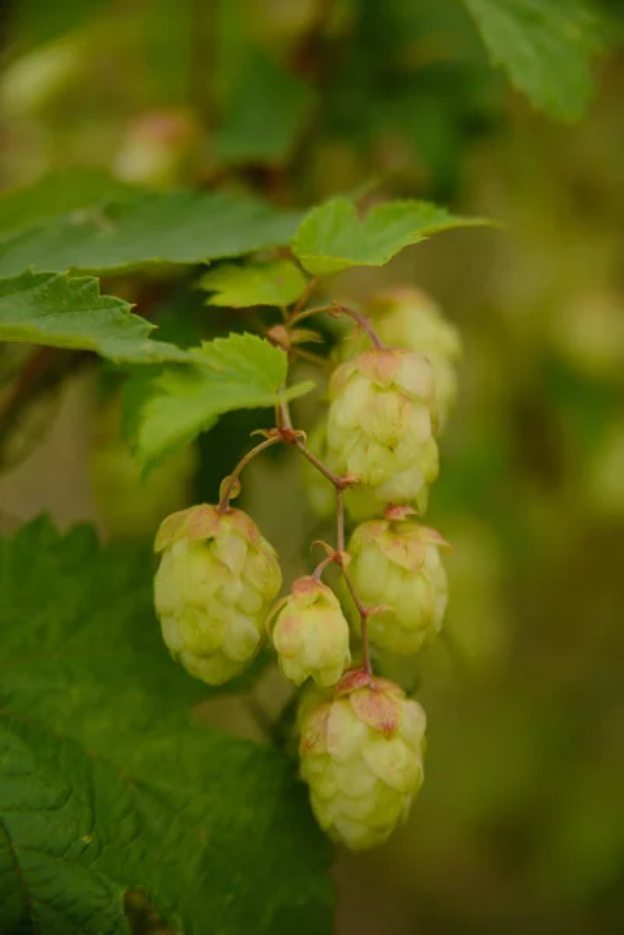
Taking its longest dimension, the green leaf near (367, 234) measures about 4.0 centimeters.
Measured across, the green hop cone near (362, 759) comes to 2.3 centimeters.
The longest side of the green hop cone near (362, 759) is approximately 3.3 centimeters.
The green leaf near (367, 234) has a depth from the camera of 33.9 centimeters.
